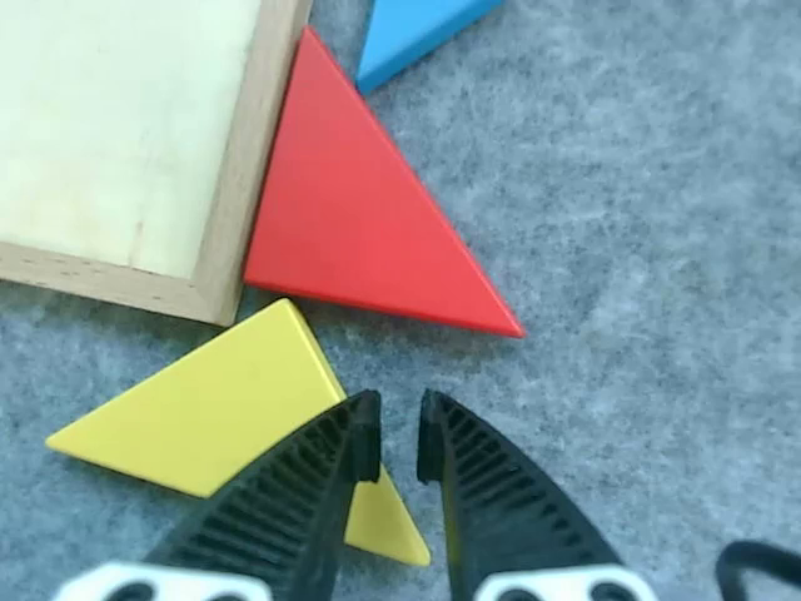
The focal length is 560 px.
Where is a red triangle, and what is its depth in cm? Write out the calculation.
Pixel: (352, 232)
Opposite edges: (263, 287), (417, 180)
Size in pixels = √((417 - 263)² + (287 - 180)²) = 188 px
Physical size ≈ 4.4 cm
Depth = focal length · physical size / size in pixels = 560 · 4.4 / 188 = 13.1 cm
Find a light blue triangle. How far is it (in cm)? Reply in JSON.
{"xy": [407, 28], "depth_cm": 14.0}
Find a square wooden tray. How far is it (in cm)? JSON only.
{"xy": [138, 125], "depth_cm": 14.8}
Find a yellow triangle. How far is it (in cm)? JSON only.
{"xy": [202, 418], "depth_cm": 12.9}
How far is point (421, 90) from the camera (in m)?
0.145
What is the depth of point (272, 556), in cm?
7.9
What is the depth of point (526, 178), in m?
0.138
